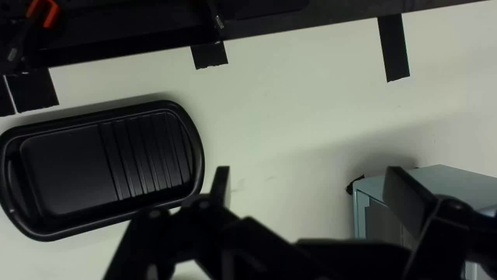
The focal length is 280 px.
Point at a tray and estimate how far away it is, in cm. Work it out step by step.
Pixel: (103, 163)
Edge pixels: (90, 113), (110, 224)
Size in the image = √((110 - 90)² + (224 - 113)²) = 113 px
Actual size ≈ 15.5 cm
Distance from the camera = focal length × actual size / size in the image = 280 × 15.5 / 113 = 38.4 cm
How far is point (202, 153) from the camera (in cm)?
42.8
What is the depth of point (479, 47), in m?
0.546
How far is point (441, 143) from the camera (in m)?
0.555
